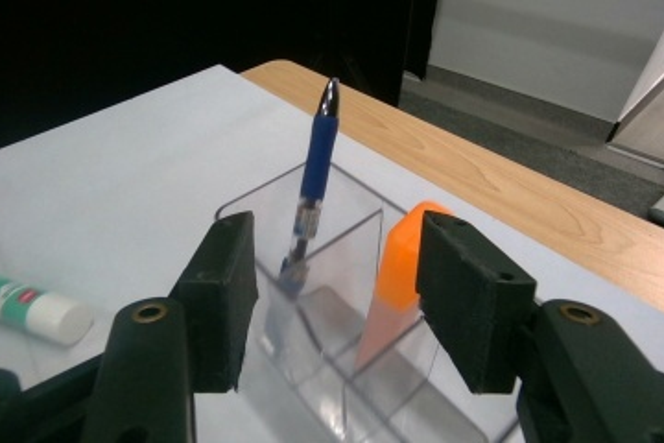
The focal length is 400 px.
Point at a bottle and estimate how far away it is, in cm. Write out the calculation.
Position in the image: (30, 309)
Edges: (13, 324), (27, 286)
Size in pixels = √((27 − 13)² + (324 − 286)²) = 40 px
True size ≈ 2.3 cm
Depth = focal length × true size / size in pixels = 400 × 2.3 / 40 = 23.0 cm
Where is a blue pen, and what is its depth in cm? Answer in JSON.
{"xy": [325, 119], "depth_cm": 17.4}
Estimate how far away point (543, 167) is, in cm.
132.8
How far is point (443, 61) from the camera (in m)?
1.694
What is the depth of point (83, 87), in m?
0.807
